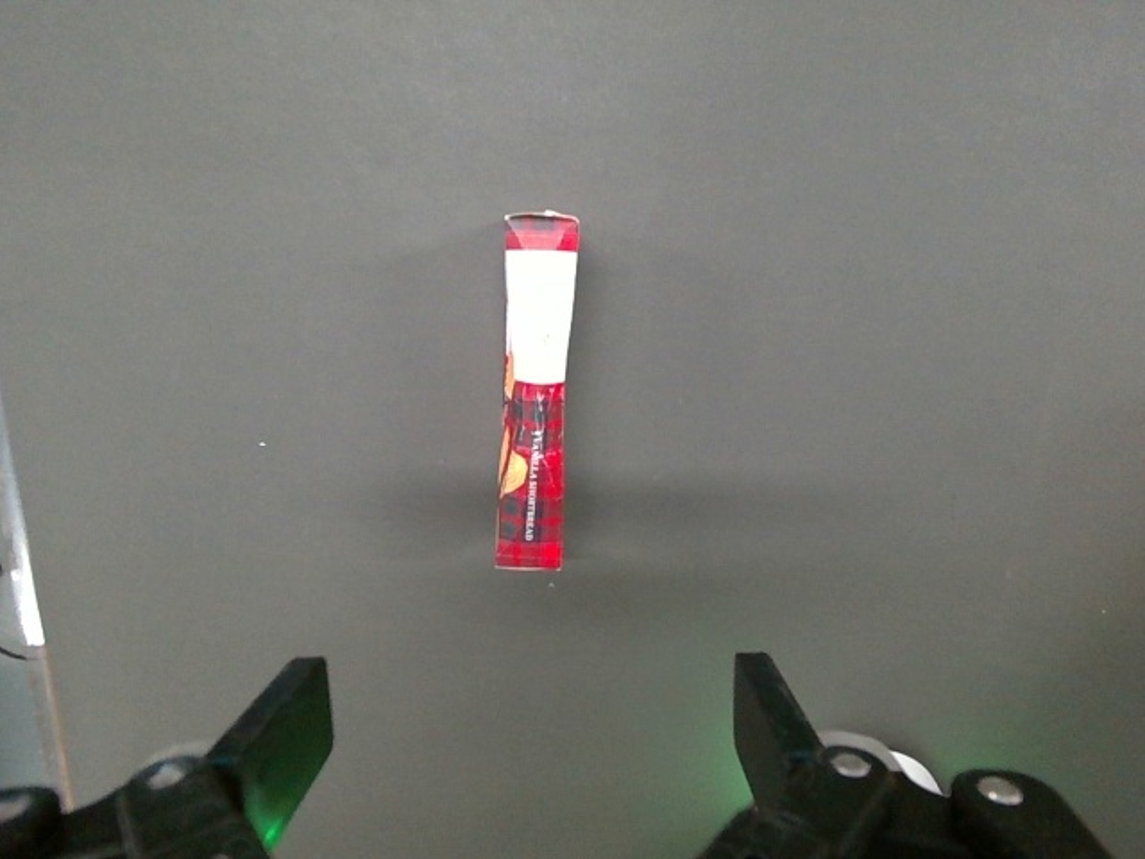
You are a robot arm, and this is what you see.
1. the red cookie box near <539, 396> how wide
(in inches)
~1.4 inches
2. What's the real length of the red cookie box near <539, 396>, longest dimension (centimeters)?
~21.3 centimeters
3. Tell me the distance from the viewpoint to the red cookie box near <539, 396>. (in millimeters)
~399 millimeters
